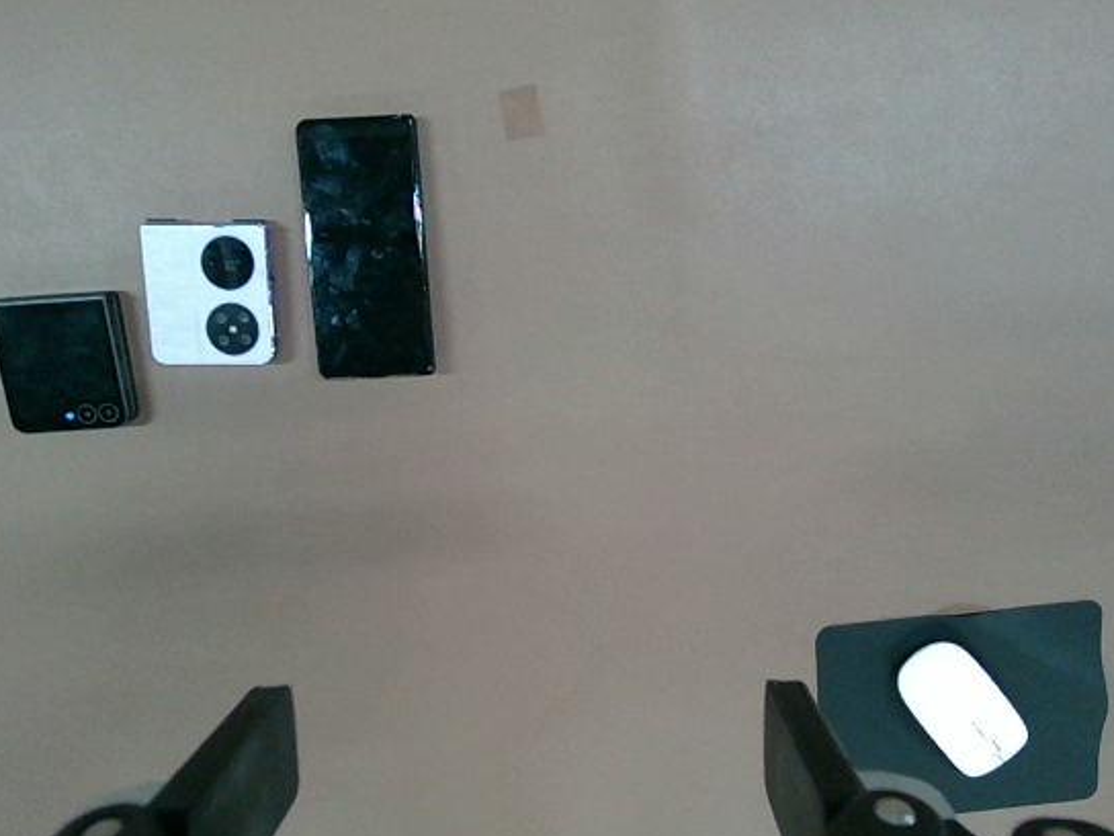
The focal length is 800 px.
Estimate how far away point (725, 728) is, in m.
0.561
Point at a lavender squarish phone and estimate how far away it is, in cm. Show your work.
Pixel: (209, 294)
Endpoints: (203, 223), (215, 364)
Apparent size = sqrt((215 - 203)^2 + (364 - 223)^2) = 142 px
Real size ≈ 8.5 cm
Distance from the camera = focal length * real size / apparent size = 800 * 8.5 / 142 = 47.9 cm
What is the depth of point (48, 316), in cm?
47.7
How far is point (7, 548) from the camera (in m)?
0.516
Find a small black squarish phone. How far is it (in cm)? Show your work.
Pixel: (62, 361)
Endpoints: (54, 295), (69, 429)
Apparent size = sqrt((69 - 54)^2 + (429 - 295)^2) = 135 px
Real size ≈ 8.3 cm
Distance from the camera = focal length * real size / apparent size = 800 * 8.3 / 135 = 49.2 cm
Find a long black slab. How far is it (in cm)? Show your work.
Pixel: (363, 244)
Endpoints: (356, 118), (375, 377)
Apparent size = sqrt((375 - 356)^2 + (377 - 118)^2) = 260 px
Real size ≈ 15.6 cm
Distance from the camera = focal length * real size / apparent size = 800 * 15.6 / 260 = 48.0 cm
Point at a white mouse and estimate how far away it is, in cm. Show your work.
Pixel: (961, 707)
Endpoints: (928, 732), (992, 681)
Apparent size = sqrt((992 - 928)^2 + (732 - 681)^2) = 82 px
Real size ≈ 5.7 cm
Distance from the camera = focal length * real size / apparent size = 800 * 5.7 / 82 = 55.6 cm
